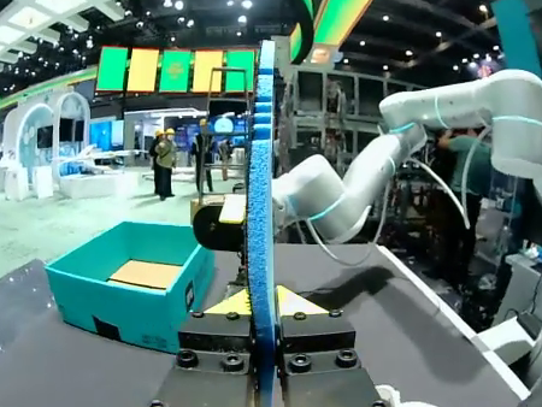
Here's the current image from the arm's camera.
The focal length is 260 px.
**Question:** Given pixel (401, 298) and pixel (169, 90), return the one closer to the camera.
**Answer:** pixel (401, 298)

**Question:** Given pixel (194, 28) and pixel (488, 248), return the one closer to the camera.
**Answer:** pixel (488, 248)

**Question:** Given pixel (259, 1) and pixel (198, 320), return the one closer to the camera.
**Answer:** pixel (198, 320)

**Question:** Camera distance of pixel (99, 242)? Use feet. A rough figure will do.
**Answer:** 2 ft

**Question:** Pixel (488, 248) is how far from pixel (259, 1)? Use feet. A rough figure will do.
**Answer:** 19 ft

**Question:** Pixel (99, 242) to pixel (401, 298), how far? Use feet. A rough figure will do.
**Answer:** 3 ft

